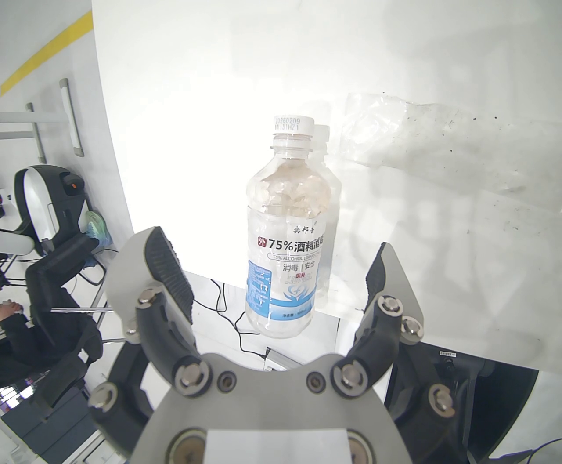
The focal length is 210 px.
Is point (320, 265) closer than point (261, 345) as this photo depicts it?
Yes

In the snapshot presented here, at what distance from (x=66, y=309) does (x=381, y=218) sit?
1.60 m

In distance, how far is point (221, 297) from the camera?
3.969 feet

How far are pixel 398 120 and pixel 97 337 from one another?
1.73 m

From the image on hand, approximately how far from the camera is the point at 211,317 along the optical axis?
130.5 centimetres

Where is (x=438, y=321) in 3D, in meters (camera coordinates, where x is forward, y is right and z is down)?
(0.180, 0.148, 0.079)

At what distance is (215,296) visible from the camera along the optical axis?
123.1 cm

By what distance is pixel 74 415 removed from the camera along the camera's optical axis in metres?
2.61

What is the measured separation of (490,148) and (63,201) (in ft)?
6.37

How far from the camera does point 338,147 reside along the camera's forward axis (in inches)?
6.67

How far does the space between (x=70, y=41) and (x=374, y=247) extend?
1949 millimetres

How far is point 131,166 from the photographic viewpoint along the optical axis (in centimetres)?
28.5

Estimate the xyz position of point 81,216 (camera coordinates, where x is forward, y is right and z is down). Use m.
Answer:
(1.431, -1.374, -0.126)

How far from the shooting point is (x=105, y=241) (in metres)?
1.53

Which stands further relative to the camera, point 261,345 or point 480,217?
point 261,345

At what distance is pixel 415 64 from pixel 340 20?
0.203 feet

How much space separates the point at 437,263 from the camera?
0.17m

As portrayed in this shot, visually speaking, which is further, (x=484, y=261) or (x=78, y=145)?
(x=78, y=145)

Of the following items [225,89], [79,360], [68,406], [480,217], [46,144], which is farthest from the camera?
[68,406]

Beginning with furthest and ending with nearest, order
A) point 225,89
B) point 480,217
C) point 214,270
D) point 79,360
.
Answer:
point 79,360
point 214,270
point 225,89
point 480,217

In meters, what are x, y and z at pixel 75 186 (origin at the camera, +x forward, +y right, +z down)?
(1.385, -1.380, -0.331)

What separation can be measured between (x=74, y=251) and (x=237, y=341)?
1.20 m

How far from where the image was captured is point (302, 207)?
150mm
